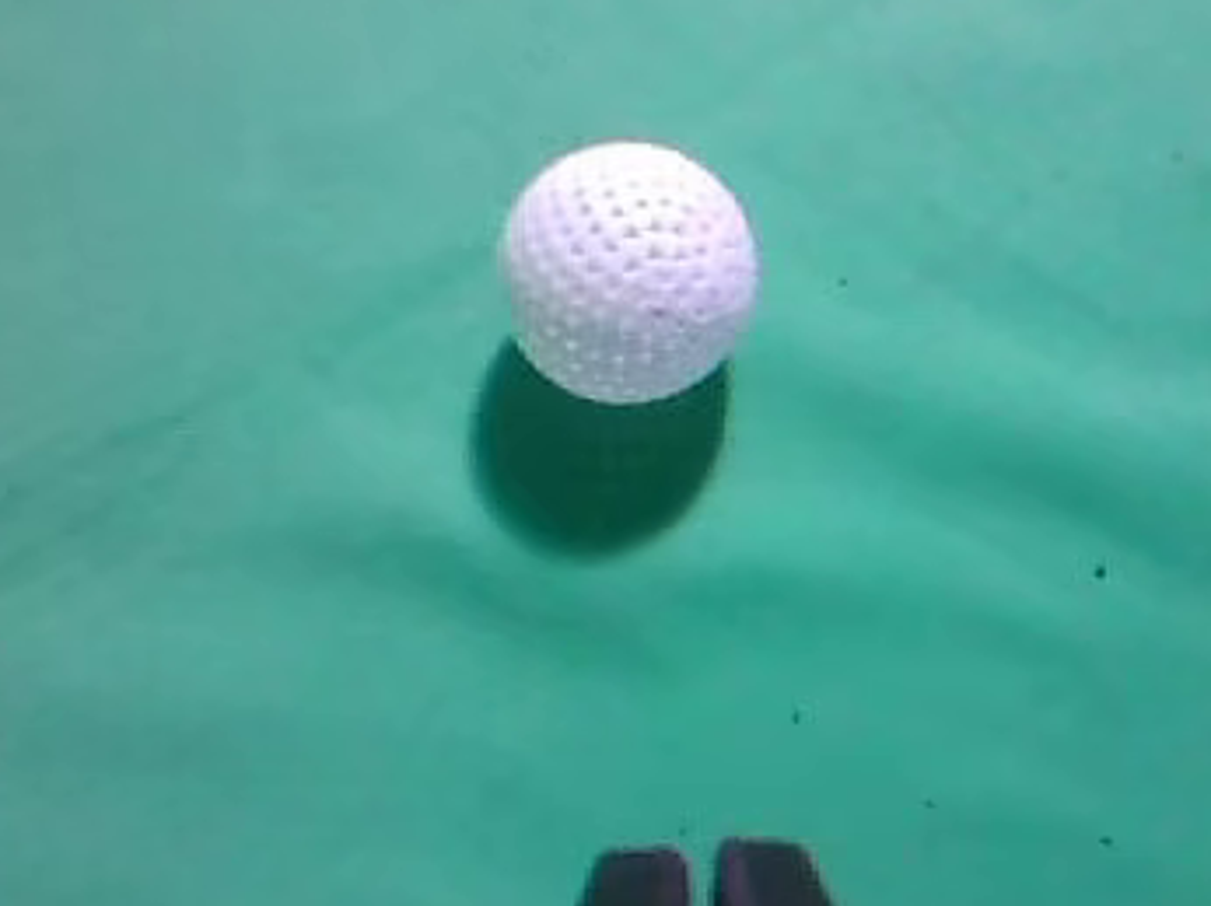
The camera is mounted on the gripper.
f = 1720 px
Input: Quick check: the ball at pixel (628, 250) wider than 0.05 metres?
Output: No.
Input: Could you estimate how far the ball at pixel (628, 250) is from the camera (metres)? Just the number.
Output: 0.251
